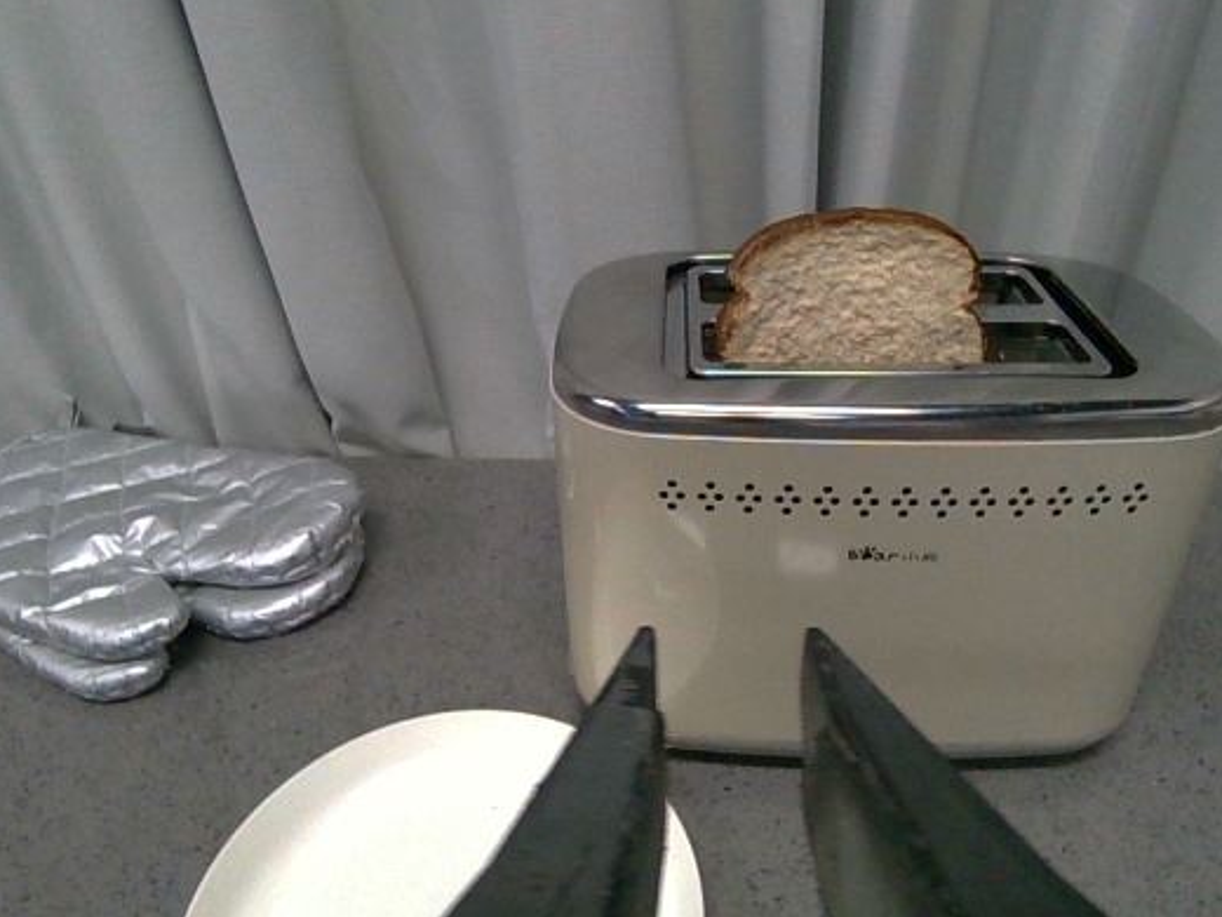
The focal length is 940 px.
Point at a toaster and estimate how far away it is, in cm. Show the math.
Pixel: (891, 525)
Edges: (561, 503), (1203, 509)
Size in pixels = sqrt((1203 - 561)**2 + (509 - 503)**2) = 642 px
Real size ~ 23.2 cm
Depth = focal length * real size / size in pixels = 940 * 23.2 / 642 = 34.0 cm
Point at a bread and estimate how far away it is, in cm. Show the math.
Pixel: (854, 292)
Edges: (728, 296), (981, 286)
Size in pixels = sqrt((981 - 728)**2 + (296 - 286)**2) = 253 px
Real size ~ 9.2 cm
Depth = focal length * real size / size in pixels = 940 * 9.2 / 253 = 34.2 cm
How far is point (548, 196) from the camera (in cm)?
52.3
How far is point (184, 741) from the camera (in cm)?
42.5
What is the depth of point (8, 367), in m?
0.603
